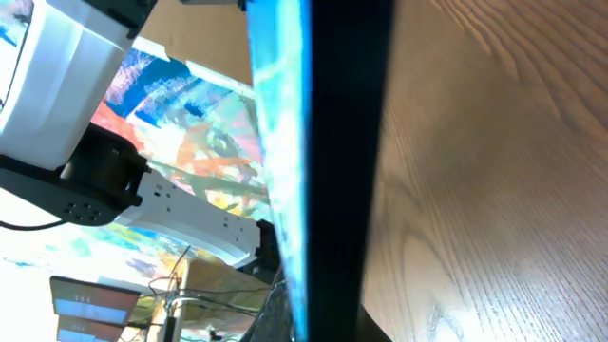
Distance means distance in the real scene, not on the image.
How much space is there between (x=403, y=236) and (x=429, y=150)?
0.416ft

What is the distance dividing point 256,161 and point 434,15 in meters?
0.780

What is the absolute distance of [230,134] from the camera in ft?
3.435

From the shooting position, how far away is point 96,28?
207 mm

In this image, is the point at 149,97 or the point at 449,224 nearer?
the point at 449,224

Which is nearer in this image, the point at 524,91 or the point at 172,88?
the point at 524,91

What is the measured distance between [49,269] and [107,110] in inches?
43.98

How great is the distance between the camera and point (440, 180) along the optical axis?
406 millimetres

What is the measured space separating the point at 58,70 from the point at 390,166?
42.9 cm

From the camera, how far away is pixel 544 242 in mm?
283

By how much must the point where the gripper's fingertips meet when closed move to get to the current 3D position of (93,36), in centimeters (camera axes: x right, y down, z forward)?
(-14.3, -12.6, 11.5)

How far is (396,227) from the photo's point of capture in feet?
1.474

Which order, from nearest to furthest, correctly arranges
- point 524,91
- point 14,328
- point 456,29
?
1. point 524,91
2. point 456,29
3. point 14,328

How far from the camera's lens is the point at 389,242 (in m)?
0.452

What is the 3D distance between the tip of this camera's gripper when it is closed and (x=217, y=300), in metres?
1.578

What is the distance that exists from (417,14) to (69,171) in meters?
0.580

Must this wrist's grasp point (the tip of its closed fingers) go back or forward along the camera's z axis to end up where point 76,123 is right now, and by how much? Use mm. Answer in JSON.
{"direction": "forward", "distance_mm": 169}

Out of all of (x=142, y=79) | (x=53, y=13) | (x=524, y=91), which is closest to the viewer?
(x=53, y=13)

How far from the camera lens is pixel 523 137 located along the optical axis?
32.8 centimetres

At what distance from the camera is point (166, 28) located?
776 mm

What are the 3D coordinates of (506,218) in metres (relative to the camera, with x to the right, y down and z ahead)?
(0.214, 0.051, 0.318)

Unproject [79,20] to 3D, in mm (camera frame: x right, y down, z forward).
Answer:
(-147, -99, 202)

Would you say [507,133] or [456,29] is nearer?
[507,133]

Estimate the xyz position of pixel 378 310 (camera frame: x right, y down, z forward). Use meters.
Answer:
(0.109, 0.198, 0.433)

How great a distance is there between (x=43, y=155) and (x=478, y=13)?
549 millimetres

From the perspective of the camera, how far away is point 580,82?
0.296 m

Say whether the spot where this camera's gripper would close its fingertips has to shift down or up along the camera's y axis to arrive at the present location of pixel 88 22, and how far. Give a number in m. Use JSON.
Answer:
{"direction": "up", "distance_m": 0.133}
